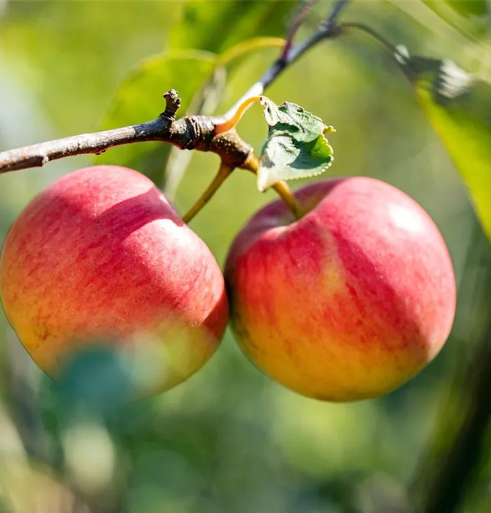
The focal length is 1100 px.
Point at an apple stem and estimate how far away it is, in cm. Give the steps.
Position in the image: (277, 188)
Edge pixels: (247, 159), (303, 213)
Apparent span = √((303 - 247)² + (213 - 159)²) = 78 px
Real span ≈ 2.5 cm
Depth = focal length · real span / apparent span = 1100 · 2.5 / 78 = 35.3 cm
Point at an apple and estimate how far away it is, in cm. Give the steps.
Position in the image: (342, 290)
Edge pixels: (231, 308), (453, 271)
Apparent span = √((453 - 231)² + (308 - 271)²) = 225 px
Real span ≈ 6.8 cm
Depth = focal length · real span / apparent span = 1100 · 6.8 / 225 = 33.2 cm
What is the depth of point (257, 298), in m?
0.34
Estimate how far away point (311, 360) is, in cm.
33.5
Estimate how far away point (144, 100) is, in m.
0.39
